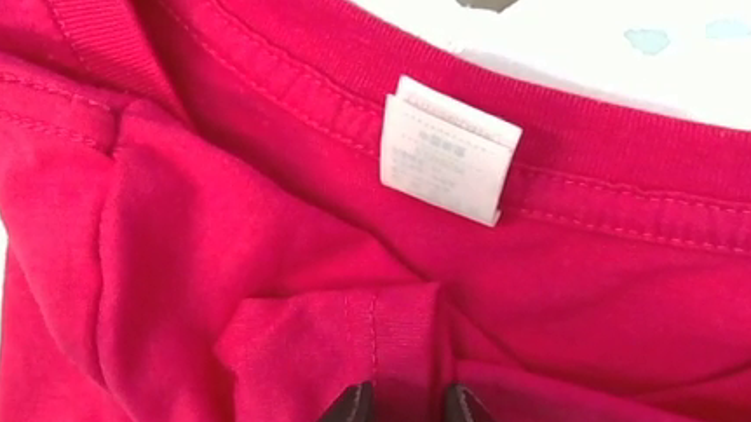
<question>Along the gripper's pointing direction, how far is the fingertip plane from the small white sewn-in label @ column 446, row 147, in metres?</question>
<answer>0.027</answer>
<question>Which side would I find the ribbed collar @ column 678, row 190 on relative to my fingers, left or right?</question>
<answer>right</answer>
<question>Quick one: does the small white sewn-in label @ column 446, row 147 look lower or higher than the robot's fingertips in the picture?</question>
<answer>higher</answer>
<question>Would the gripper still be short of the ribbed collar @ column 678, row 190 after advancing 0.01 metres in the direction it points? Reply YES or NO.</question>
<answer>YES</answer>
